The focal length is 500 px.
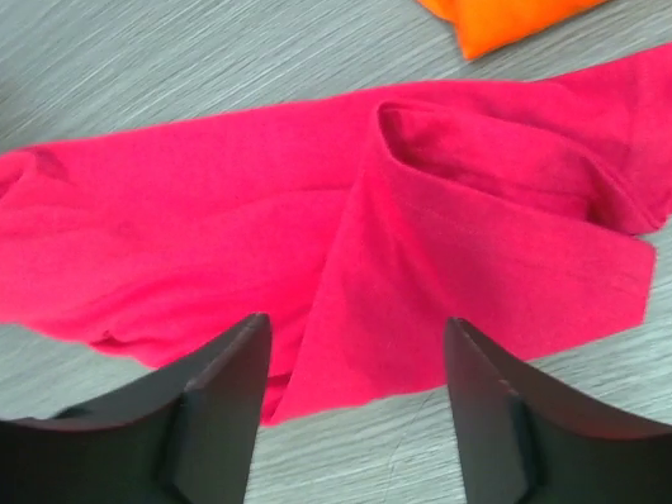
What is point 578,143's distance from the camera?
199mm

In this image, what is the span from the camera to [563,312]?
0.199 metres

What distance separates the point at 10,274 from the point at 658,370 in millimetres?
348

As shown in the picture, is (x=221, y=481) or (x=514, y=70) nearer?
(x=221, y=481)

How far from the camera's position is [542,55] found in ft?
0.750

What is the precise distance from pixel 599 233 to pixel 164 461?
0.589ft

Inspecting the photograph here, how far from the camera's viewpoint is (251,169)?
0.281 m

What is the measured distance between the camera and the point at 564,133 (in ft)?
0.680

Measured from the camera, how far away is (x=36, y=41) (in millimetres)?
364

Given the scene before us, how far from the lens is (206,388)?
9.1cm

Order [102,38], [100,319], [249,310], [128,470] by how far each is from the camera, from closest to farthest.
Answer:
[128,470] → [249,310] → [100,319] → [102,38]

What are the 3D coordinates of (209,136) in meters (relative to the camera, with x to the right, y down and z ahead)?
(-0.073, -0.067, 0.295)

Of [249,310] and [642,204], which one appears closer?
[642,204]

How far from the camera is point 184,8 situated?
31.4 cm

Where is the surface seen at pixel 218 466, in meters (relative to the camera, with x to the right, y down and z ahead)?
(-0.024, 0.043, 0.099)

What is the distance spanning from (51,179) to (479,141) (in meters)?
0.259

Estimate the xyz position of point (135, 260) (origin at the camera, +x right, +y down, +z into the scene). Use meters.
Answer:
(-0.110, 0.005, 0.277)

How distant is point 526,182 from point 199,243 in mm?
167

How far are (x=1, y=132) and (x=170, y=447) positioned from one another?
1.262 ft

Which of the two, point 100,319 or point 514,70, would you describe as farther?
point 100,319

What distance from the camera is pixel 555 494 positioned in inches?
2.41

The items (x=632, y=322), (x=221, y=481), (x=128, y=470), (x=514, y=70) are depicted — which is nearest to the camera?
(x=128, y=470)

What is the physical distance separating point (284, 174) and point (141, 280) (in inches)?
3.81
